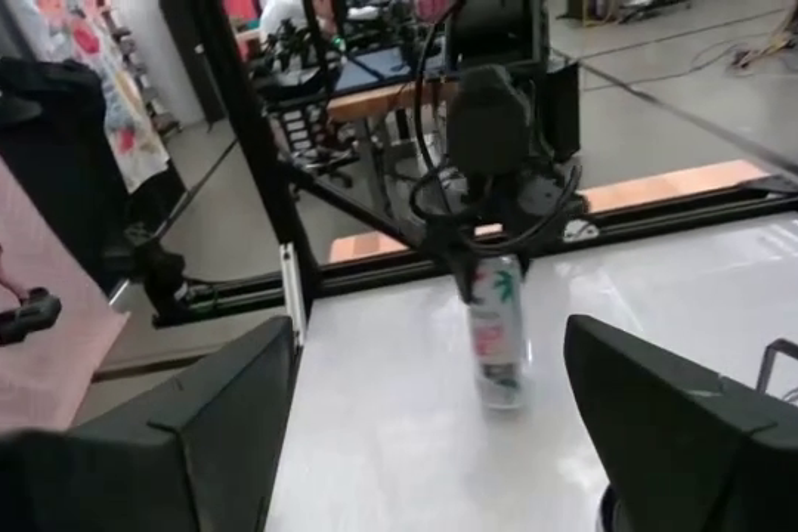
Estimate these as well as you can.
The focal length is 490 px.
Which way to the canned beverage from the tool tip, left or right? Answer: right
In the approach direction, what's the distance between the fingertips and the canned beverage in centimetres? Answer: 33.6 cm
